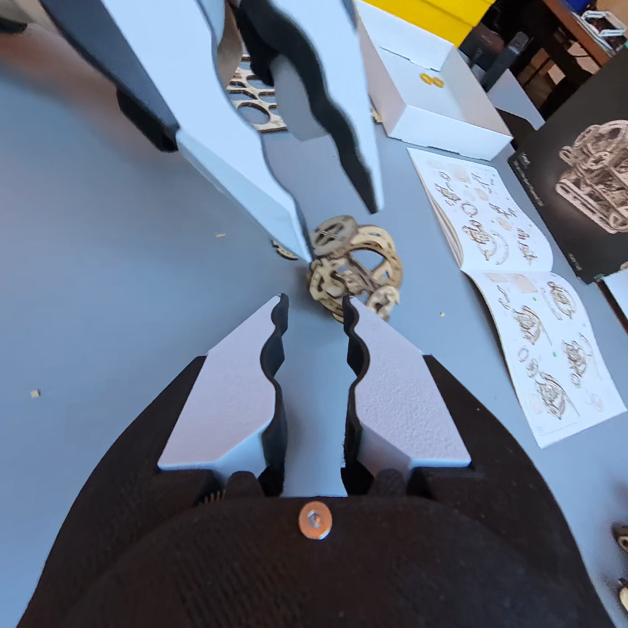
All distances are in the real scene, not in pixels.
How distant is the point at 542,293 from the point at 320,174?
237 millimetres

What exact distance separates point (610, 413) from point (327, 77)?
1.137 ft

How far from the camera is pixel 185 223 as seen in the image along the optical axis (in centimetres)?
17.8

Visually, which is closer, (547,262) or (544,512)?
(544,512)

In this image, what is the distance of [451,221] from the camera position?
0.267 metres

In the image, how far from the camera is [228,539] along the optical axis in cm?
4.7

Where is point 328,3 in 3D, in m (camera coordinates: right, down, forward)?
(0.005, -0.110, 0.105)

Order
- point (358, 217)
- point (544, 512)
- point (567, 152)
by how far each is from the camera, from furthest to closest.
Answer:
point (567, 152)
point (358, 217)
point (544, 512)

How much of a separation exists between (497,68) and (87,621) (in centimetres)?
67.0

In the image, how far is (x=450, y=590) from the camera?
4.1cm

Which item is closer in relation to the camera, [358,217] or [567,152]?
[358,217]

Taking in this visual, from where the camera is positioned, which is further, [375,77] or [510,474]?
[375,77]

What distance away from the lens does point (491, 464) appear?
0.061 metres

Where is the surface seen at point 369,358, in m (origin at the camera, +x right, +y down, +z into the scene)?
(0.018, 0.015, 0.092)

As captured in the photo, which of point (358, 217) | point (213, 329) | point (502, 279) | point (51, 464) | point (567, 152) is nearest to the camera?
point (51, 464)

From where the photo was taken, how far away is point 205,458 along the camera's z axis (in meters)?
0.064

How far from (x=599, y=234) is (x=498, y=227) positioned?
12.5cm

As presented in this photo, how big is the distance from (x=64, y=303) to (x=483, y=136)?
1.391 feet

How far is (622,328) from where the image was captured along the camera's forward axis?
0.320 m

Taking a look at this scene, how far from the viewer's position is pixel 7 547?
3.90 inches

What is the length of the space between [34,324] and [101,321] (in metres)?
0.025

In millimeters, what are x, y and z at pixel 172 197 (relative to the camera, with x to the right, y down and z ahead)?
(-89, -72, 182)

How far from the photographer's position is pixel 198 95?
95 mm
